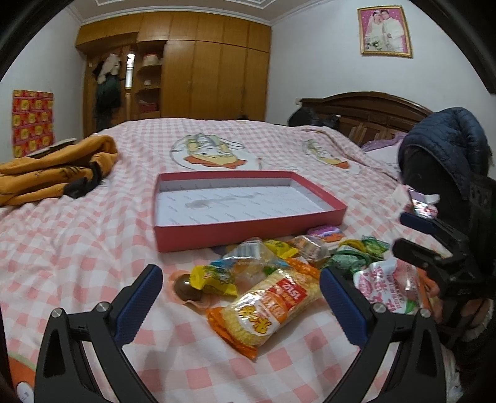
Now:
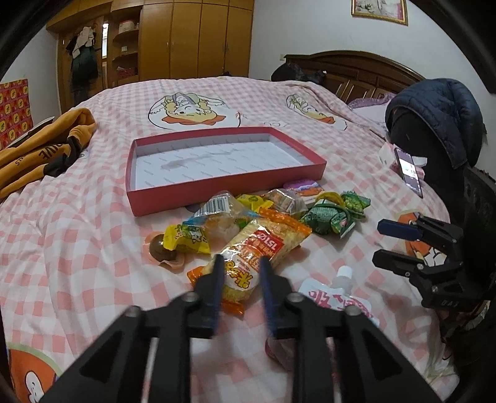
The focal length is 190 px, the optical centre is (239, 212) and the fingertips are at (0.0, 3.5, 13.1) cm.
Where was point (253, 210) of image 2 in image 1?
[281, 258]
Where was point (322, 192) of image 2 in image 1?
[344, 239]
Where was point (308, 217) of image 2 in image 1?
[329, 265]
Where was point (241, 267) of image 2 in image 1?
[261, 313]
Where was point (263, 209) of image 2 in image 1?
[290, 259]
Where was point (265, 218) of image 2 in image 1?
[291, 268]
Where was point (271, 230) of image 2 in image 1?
[295, 280]
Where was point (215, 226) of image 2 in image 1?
[243, 271]
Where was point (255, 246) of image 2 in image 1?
[278, 295]
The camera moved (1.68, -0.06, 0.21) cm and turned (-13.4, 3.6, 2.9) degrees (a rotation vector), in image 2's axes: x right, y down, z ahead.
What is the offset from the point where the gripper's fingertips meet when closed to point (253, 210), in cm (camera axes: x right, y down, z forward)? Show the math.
Match in image 1: (281, 258)
Lens distortion: small
Without the rotation = (281, 258) rotated by (13.4, -3.6, -2.9) degrees = (269, 211)
Disparity in x = 269 - 253 = 16 px
Pixels from centre = 269 - 239 = 30 px
Depth = (focal length · move right - pixels from centre · move ahead) / disparity = (190 · 1.68 - 30 · 0.21) / 16 = (319.2 - 6.3) / 16 = 312.9 / 16 = 19.6 cm
Right of the camera = (x - centre x) · depth / focal length = (253 - 239) · 19.6 / 190 = 1.4 cm
Down from the camera = (y - centre y) · depth / focal length = (210 - 212) · 19.6 / 190 = -0.2 cm
From the fingertips = (right, down, depth) - fingertips = (1.4, -0.2, 19.6) - (0.0, 3.5, 13.1) = (1.4, -3.7, 6.5) cm
Would the fingertips close on that exact spot? no
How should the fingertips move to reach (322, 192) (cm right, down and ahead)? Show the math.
Match in image 1: (344, 239)
Lens distortion: too large to triangulate
Estimated depth ≈ 24.3 cm
Right of the camera ≈ 11.4 cm
Down from the camera ≈ -2.7 cm
From the fingertips = (right, down, depth) - fingertips = (11.4, -2.7, 24.3) - (0.0, 3.5, 13.1) = (11.4, -6.2, 11.2) cm
Would the fingertips close on that exact spot? no
